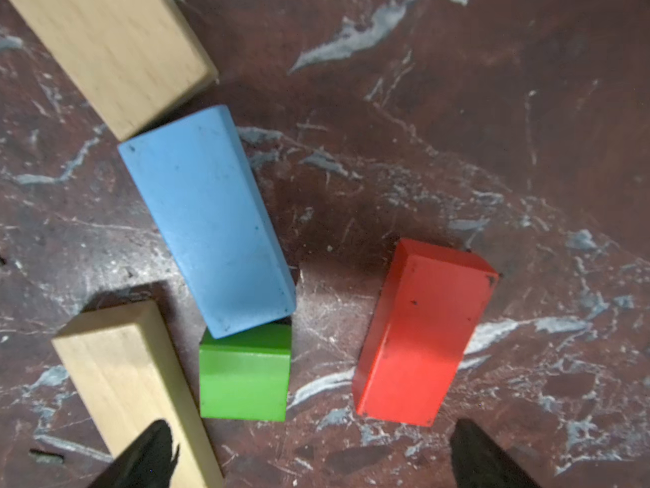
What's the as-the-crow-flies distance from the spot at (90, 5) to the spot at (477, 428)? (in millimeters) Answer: 134
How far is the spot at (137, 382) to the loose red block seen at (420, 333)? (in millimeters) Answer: 97
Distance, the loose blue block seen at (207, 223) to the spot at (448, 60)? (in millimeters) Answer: 81
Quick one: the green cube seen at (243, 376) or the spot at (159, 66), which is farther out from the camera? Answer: green cube seen at (243, 376)
